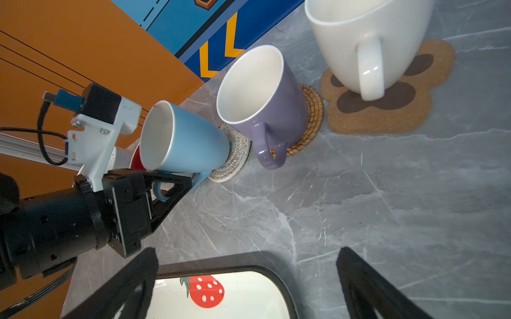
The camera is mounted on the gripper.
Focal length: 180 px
The gap between the jaw tips and the lavender cup seen at <243, 108> is about 0.17 meters.
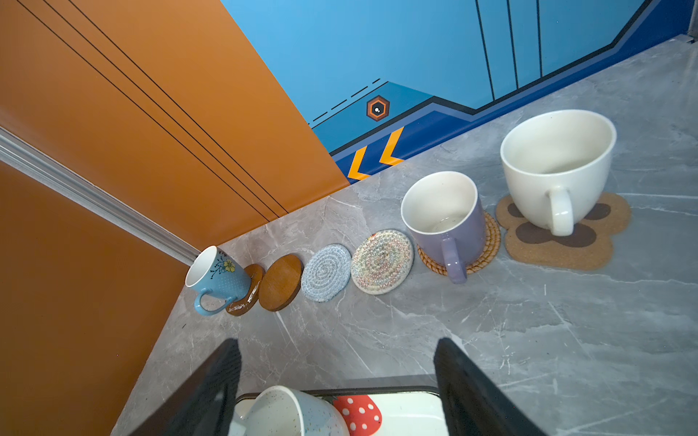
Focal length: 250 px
The gap between the jaw tips and the tan woven coaster seen at <493, 239> is about 0.29 meters.
